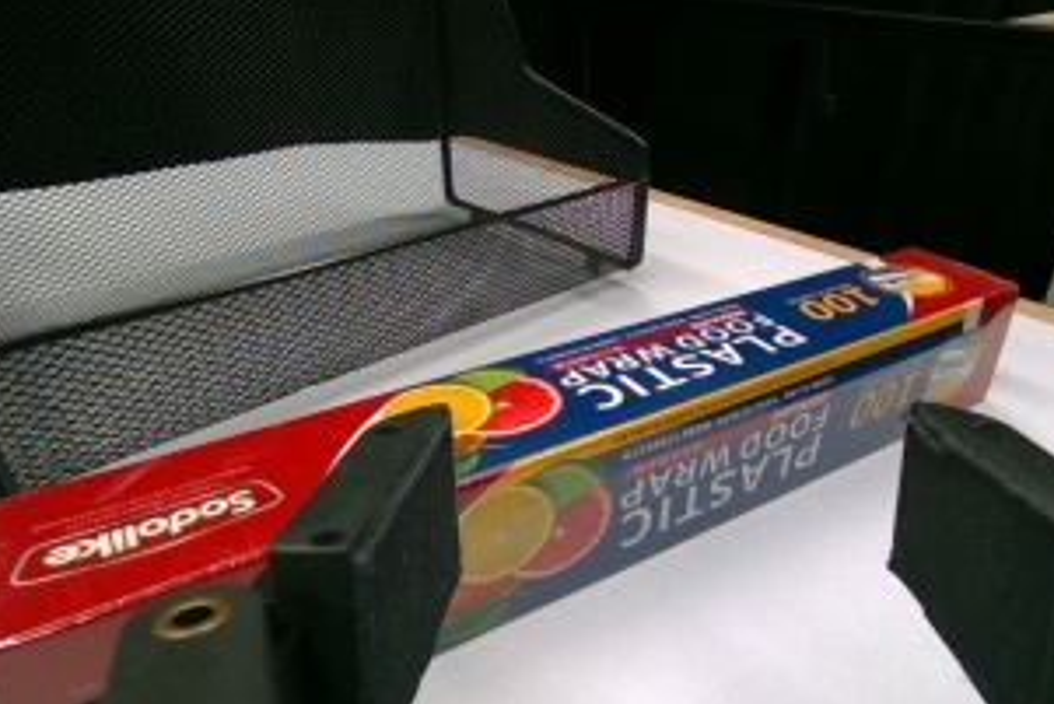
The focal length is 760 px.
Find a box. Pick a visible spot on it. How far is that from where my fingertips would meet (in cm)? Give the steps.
Where the fingertips would meet: pixel (671, 446), depth: about 11.2 cm
Box: pixel (642, 429), depth: about 21.4 cm
Forward = object depth - fingertip depth = 21.4 - 11.2 = 10.2 cm
Right of the fingertips: about 0.0 cm
Down from the fingertips: about 0.1 cm
Total distance = sqrt(forward^2 + right^2 + down^2) = sqrt(10.2^2 + 0.0^2 + 0.1^2) = 10.2 cm
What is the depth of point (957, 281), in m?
0.308
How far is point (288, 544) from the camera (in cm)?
6.8
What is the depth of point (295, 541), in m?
0.069
